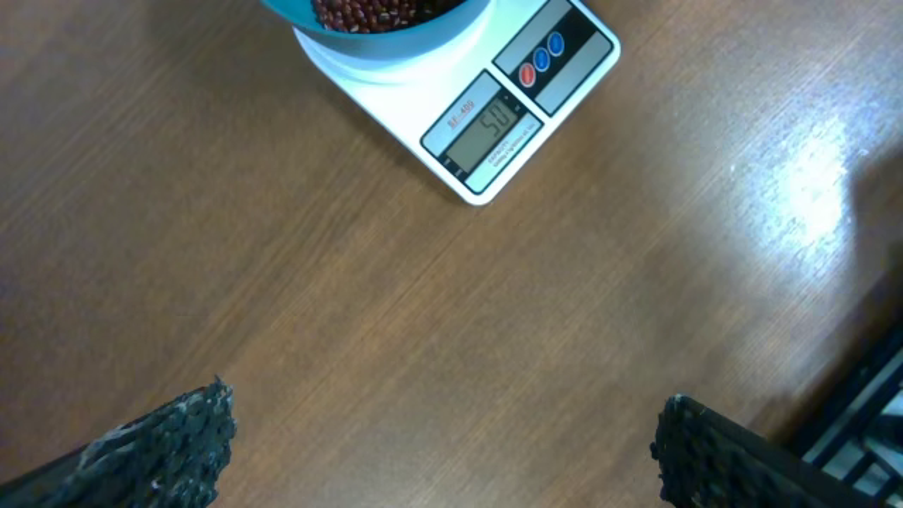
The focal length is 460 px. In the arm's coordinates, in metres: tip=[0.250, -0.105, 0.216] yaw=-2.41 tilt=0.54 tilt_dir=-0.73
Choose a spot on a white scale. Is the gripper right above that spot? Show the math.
White scale: pixel (487, 92)
Spot straight below the gripper: (473, 328)
Gap right in the picture ≈ 0.009 m
Gap up in the picture ≈ 0.160 m
Picture right, in the arm's axes = (cos(yaw), sin(yaw)) = (cos(-2.41), sin(-2.41)) = (-0.744, -0.668)
Picture up, in the arm's axes = (-sin(yaw), cos(yaw)) = (0.668, -0.744)
Move = gap right · picture right + gap up · picture up = 0.009 · (-0.744, -0.668) + 0.160 · (0.668, -0.744) = (0.100, -0.125) m
Target = tip + move = (0.250, -0.105) + (0.100, -0.125) = (0.350, -0.230) m
Length of the move = √(0.100² + (-0.125)²) = 0.160 m
Lined up (within 0.02 m)? 0.160 ≥ 0.02, so no
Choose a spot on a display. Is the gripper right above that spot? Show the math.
Display: pixel (497, 120)
Spot straight below the gripper: (473, 328)
Gap right in the picture ≈ 0.016 m
Gap up in the picture ≈ 0.141 m
Picture right, in the arm's axes = (cos(yaw), sin(yaw)) = (cos(-2.41), sin(-2.41)) = (-0.744, -0.668)
Picture up, in the arm's axes = (-sin(yaw), cos(yaw)) = (0.668, -0.744)
Move = gap right · picture right + gap up · picture up = 0.016 · (-0.744, -0.668) + 0.141 · (0.668, -0.744) = (0.082, -0.116) m
Target = tip + move = (0.250, -0.105) + (0.082, -0.116) = (0.332, -0.221) m
Length of the move = √(0.082² + (-0.116)²) = 0.142 m
Lined up (within 0.02 m)? 0.142 ≥ 0.02, so no
